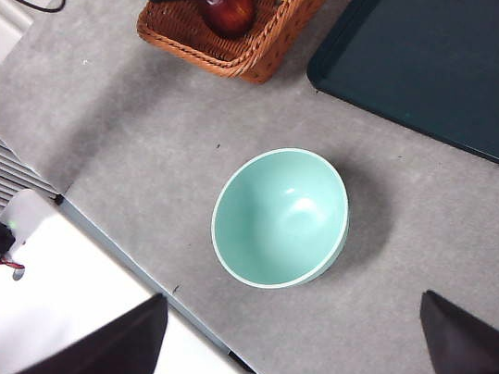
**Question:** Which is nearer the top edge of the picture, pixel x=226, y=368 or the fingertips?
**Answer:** the fingertips

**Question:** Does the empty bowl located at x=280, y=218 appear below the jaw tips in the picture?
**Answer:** no

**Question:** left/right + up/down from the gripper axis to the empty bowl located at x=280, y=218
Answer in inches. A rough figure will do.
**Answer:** left 1; down 3

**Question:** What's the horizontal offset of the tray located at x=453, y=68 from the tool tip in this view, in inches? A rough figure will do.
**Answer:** right 6

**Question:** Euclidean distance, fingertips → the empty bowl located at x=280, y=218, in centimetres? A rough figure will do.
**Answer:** 27

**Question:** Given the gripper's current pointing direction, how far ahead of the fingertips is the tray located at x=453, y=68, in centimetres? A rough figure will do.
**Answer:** 30

